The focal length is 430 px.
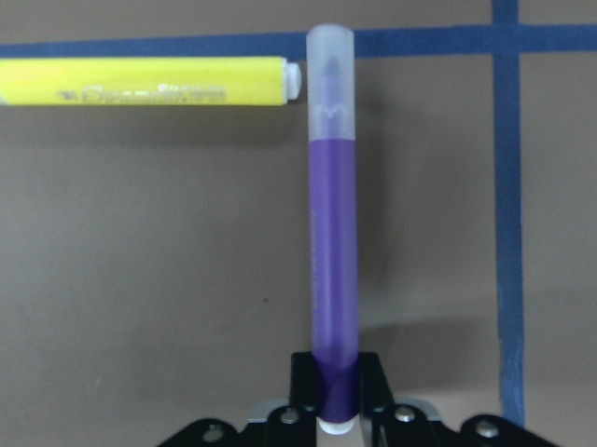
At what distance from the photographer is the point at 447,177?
0.172 meters

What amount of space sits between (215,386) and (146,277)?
0.177 feet

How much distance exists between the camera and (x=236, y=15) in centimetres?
16.8

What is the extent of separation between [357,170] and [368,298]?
0.052m

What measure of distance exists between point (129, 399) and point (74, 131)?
4.42 inches

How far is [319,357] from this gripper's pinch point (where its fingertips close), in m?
0.025

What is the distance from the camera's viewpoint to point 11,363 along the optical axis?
17.7cm

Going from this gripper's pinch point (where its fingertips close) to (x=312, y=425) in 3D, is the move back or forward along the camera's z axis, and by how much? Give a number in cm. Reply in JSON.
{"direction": "back", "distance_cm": 5.0}

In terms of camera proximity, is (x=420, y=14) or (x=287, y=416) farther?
(x=420, y=14)

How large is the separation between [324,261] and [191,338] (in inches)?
2.91

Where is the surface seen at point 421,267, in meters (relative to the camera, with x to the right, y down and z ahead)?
(0.048, 0.018, 0.175)

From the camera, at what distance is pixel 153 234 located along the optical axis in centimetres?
17.6

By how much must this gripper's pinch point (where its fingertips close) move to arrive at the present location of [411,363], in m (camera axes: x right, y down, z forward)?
(0.033, 0.000, 0.018)

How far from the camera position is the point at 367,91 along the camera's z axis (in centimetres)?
17.0

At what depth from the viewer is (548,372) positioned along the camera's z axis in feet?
0.587

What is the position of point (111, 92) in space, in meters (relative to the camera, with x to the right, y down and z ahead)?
(-0.066, -0.045, 0.150)

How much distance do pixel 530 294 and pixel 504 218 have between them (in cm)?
3.4

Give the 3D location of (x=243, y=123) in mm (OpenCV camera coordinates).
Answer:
(-24, -40, 173)

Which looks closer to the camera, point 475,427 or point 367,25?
point 475,427

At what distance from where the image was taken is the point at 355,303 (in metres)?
0.145

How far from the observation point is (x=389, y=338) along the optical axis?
177 millimetres

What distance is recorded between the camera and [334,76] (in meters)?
0.143

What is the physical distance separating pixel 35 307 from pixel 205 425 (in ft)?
0.364

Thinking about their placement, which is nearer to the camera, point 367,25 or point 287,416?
point 287,416

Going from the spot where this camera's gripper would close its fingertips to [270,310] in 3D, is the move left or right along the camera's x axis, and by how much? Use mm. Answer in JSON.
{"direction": "left", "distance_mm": 25}
